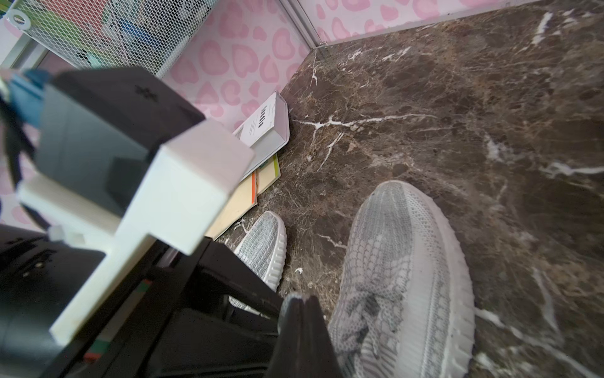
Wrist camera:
The arm's lateral step to align the jaws with the shoe @ (x=401, y=324) is 0.064 metres to the right.
The approach depth from the fingertips to the shoe @ (x=401, y=324) is about 0.023 metres.
